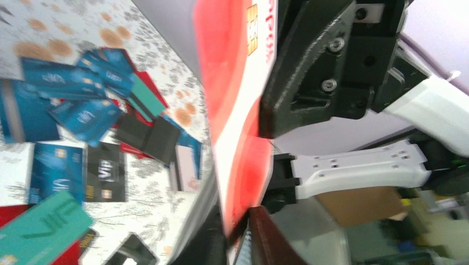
Q1. Is the horizontal gap from the black VIP card at pixel (x=106, y=181) to the right edge bigger than half the image width?
A1. Yes.

Q2. Should someone behind the camera, looking the same way, grab the red card at pixel (x=16, y=211) with their left or right hand to avoid reaching across their body?
A2. Left.

Q3. If the arm jogs its gripper a bit to the left in the camera image, does that move it away from or toward the black VIP card at pixel (x=106, y=181)?
A3. Toward.

Q4. Reading the image line by line, starting at the top like a page of text, which of the black VIP card at pixel (x=106, y=181) or the teal card at pixel (x=40, y=234) comes later?
A4. The teal card.

Q5. Starting a slow downward pan at the top of the picture, which would a viewer see before the other: the black VIP card at pixel (x=106, y=181) or the teal card at pixel (x=40, y=234)?
A5. The black VIP card.

Q6. If the camera were level and pointing due north, would the red card at pixel (x=16, y=211) be toward the west or east?
A6. West.

